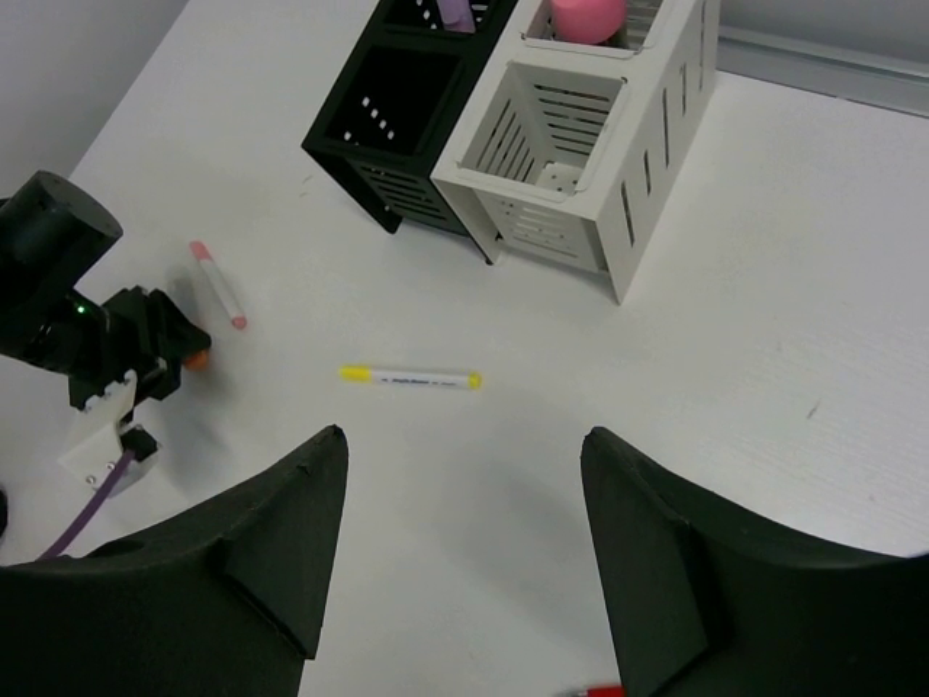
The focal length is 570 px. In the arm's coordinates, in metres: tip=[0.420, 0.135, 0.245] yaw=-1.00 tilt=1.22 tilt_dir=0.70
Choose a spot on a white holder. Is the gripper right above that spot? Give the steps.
White holder: pixel (559, 166)
Going straight down, the gripper lands at: (604, 508)
Gap right in the picture ~ -0.008 m
Gap up in the picture ~ 0.252 m
Picture right, in the arm's axes = (cos(yaw), sin(yaw)) = (cos(-1.00), sin(-1.00)) = (0.540, -0.841)
Picture up, in the arm's axes = (-sin(yaw), cos(yaw)) = (0.841, 0.540)
Move = gap right * picture right + gap up * picture up = -0.008 * (0.540, -0.841) + 0.252 * (0.841, 0.540) = (0.208, 0.143) m
Target = tip + move = (0.420, 0.135) + (0.208, 0.143) = (0.628, 0.278) m
Length of the move = sqrt(0.208**2 + 0.143**2) = 0.252 m
Lined up (within 0.02 m)? 0.252 >= 0.02, so no
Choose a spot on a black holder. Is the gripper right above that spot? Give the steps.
Black holder: pixel (392, 109)
Going straight down, the gripper lands at: (604, 508)
Gap right in the picture ~ -0.118 m
Gap up in the picture ~ 0.288 m
Picture right, in the arm's axes = (cos(yaw), sin(yaw)) = (cos(-1.00), sin(-1.00)) = (0.540, -0.841)
Picture up, in the arm's axes = (-sin(yaw), cos(yaw)) = (0.841, 0.540)
Move = gap right * picture right + gap up * picture up = -0.118 * (0.540, -0.841) + 0.288 * (0.841, 0.540) = (0.178, 0.255) m
Target = tip + move = (0.420, 0.135) + (0.178, 0.255) = (0.598, 0.390) m
Length of the move = sqrt(0.178**2 + 0.255**2) = 0.311 m
Lined up (within 0.02 m)? 0.311 >= 0.02, so no
